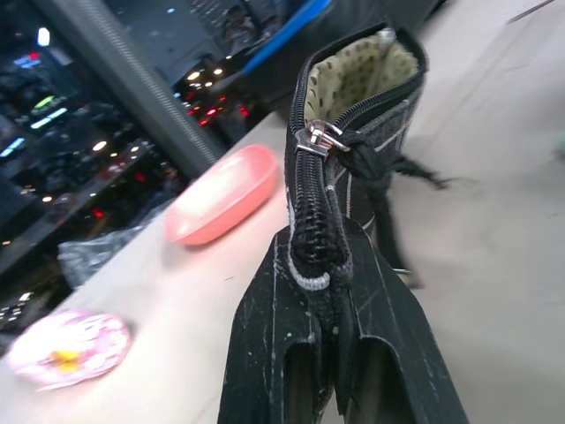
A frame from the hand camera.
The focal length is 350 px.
Q: depth of point x=84, y=273
In metres, please. A rough figure will do. Format: JSON
A: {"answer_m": 0.86}
Q: I'd like to know which is nearer the camera: point x=461, y=98 or point x=487, y=246. Format: JSON
A: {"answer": "point x=487, y=246"}
Q: Need the farther of point x=528, y=41 and point x=64, y=249 from the camera. Format: JSON
A: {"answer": "point x=64, y=249"}
Q: Camera-to-point x=59, y=407 range, in metres? A rough figure will do. Format: JSON
A: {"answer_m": 0.32}
Q: What's the distance from my viewpoint to point x=274, y=197, in metres? A rough figure will do. Format: JSON
A: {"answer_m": 0.39}
Q: Estimate how far point x=487, y=246 lies from point x=461, y=98 in the physical scene. In metres, please. A rough figure will do. Format: JSON
A: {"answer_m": 0.18}
Q: What's the as-the-crow-flies distance from point x=528, y=41 to point x=64, y=249, in metres? A rough figure will do. Format: JSON
A: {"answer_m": 0.98}
Q: What's the distance between point x=84, y=273 and point x=274, y=197, in metres? A rough figure will do. Format: JSON
A: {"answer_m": 0.69}
